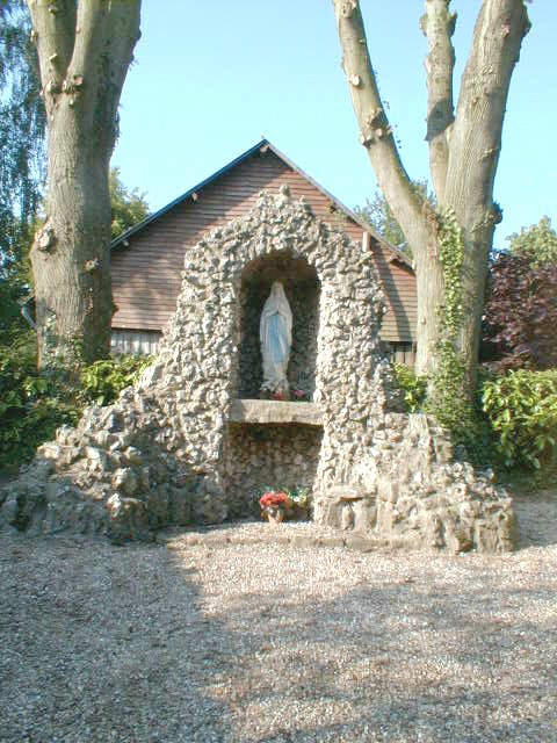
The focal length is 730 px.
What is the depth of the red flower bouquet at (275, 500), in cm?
756.2
